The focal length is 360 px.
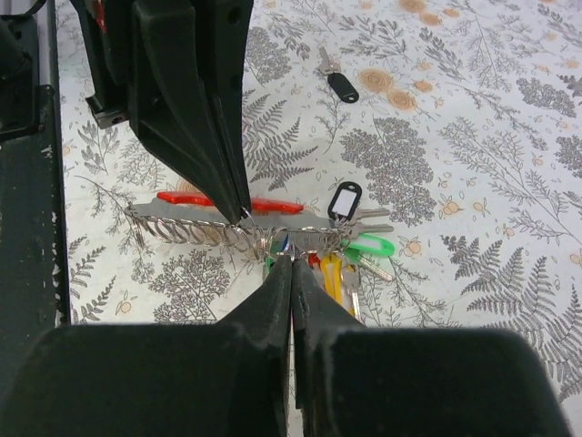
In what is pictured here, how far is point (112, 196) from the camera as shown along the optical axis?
308 millimetres

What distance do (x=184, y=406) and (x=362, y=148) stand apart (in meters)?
0.340

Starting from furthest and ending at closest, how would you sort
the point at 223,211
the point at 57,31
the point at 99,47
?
the point at 57,31 > the point at 223,211 > the point at 99,47

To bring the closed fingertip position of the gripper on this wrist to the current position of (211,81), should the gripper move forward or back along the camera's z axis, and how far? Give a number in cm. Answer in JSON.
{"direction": "forward", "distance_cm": 2.3}

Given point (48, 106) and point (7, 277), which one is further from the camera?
point (48, 106)

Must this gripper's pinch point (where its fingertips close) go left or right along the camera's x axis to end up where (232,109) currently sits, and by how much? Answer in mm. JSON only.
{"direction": "left", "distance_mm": 31}

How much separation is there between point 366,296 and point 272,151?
0.161m

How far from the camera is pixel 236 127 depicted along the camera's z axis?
19.1cm

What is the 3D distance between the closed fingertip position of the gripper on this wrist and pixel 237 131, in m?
0.086

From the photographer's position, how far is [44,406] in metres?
0.030

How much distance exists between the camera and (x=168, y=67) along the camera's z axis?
149 mm

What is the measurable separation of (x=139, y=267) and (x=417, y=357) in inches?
10.92

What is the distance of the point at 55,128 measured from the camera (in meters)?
0.346

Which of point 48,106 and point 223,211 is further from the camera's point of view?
point 48,106

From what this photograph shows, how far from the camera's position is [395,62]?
42.2 centimetres

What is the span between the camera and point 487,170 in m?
0.344

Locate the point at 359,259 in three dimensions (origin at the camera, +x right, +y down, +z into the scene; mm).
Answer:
(53, 30, 288)

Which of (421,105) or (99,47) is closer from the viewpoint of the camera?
(99,47)

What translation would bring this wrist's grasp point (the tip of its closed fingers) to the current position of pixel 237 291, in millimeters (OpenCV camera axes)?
(-42, 34, 121)

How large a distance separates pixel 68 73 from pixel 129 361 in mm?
457

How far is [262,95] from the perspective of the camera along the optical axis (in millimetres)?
382

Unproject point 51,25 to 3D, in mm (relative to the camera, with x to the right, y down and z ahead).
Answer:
(-290, -236, 420)

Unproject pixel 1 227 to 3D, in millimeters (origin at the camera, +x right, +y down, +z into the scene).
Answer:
(-238, 4, 286)

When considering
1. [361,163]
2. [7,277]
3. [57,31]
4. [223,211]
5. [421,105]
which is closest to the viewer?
[223,211]

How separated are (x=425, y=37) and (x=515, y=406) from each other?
51.4 centimetres

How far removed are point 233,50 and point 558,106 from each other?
0.404m

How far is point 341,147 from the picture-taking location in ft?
1.147
